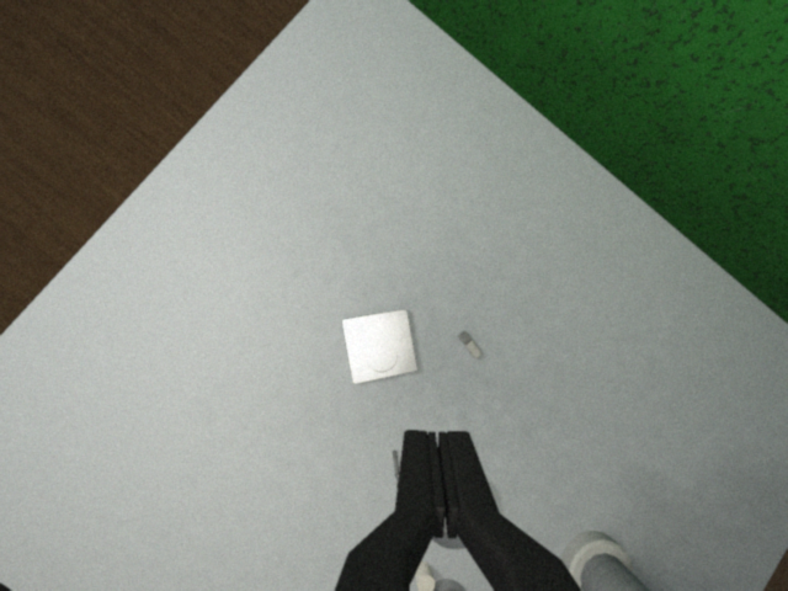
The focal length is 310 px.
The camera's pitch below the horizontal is 84 deg.
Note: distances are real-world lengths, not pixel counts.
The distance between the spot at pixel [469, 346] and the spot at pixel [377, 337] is 120 millimeters.
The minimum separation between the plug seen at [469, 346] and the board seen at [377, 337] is 61 millimeters.
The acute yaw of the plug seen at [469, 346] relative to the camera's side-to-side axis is 52 deg.
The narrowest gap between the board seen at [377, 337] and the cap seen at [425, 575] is 240 millimeters.
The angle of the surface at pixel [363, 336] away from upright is 90 deg.
